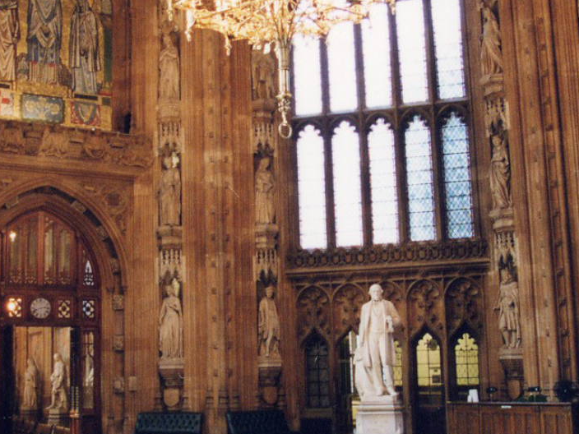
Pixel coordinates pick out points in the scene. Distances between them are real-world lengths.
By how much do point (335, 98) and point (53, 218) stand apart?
22.2 ft

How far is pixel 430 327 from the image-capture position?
2081cm

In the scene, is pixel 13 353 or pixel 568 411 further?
pixel 13 353

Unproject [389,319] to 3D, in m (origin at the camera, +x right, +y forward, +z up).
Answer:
(1.75, 17.75, -1.80)

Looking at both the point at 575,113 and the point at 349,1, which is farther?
the point at 575,113

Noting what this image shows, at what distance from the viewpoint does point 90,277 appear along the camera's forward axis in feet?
65.1

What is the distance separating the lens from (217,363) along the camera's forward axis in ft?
62.4

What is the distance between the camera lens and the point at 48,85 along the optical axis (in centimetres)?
1972

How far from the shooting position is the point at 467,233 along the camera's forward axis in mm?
20910

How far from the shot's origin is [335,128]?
2178 centimetres

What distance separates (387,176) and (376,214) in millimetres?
860

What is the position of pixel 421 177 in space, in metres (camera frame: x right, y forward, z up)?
(2.81, 21.40, 0.85)

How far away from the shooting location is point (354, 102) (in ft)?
71.7

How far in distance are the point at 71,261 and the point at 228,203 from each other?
3409 mm

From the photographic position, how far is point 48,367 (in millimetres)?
23728

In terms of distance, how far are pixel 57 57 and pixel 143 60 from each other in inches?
71.2

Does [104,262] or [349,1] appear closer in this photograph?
[349,1]

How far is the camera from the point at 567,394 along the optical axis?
15979mm

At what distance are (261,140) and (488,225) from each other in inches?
193

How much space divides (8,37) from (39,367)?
329 inches

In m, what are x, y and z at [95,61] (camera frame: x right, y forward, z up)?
(-4.09, 20.37, 3.28)
